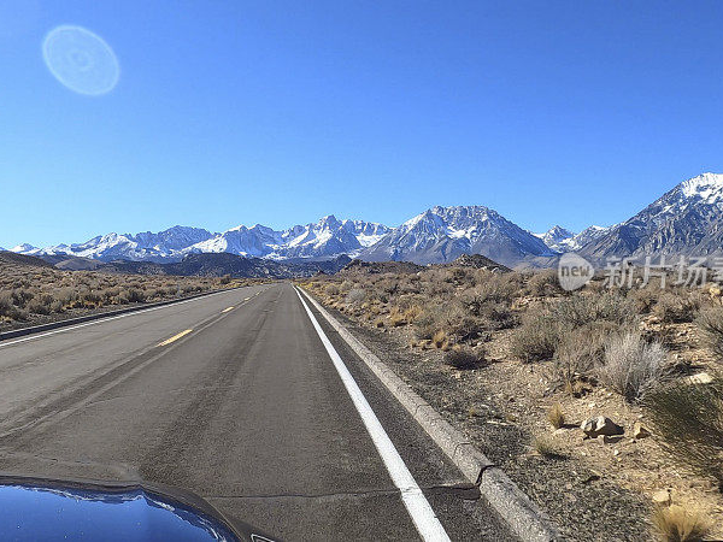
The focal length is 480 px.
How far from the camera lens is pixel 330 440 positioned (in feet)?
16.0

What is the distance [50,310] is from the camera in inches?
793

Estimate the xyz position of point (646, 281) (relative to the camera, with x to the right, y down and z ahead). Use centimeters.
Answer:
(910, 34, 1575)

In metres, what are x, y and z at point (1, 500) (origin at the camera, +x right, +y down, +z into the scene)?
(-1.63, 1.04, 2.11)

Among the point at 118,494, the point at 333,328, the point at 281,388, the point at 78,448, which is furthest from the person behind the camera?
the point at 333,328

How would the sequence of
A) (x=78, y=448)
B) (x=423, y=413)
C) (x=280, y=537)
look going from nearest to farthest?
(x=280, y=537), (x=78, y=448), (x=423, y=413)

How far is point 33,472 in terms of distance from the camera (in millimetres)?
3776

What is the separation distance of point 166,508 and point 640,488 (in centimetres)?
341

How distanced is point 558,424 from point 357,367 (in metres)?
4.29

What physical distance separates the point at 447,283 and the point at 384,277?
55.3ft

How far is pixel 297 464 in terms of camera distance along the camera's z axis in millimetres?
4245

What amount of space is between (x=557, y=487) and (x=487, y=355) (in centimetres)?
515

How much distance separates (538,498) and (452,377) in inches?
162

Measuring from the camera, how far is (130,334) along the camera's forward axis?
43.9 feet

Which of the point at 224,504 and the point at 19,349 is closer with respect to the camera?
the point at 224,504

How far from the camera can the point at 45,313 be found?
64.0 ft

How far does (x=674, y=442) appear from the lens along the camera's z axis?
12.6 ft

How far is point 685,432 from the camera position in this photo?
381cm

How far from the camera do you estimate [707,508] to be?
10.9ft

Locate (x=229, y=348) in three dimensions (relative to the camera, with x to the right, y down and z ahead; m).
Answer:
(-3.01, 1.77, 10.80)

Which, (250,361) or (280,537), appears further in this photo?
(250,361)

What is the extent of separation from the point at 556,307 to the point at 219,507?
7.99m

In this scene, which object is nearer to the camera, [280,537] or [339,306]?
[280,537]
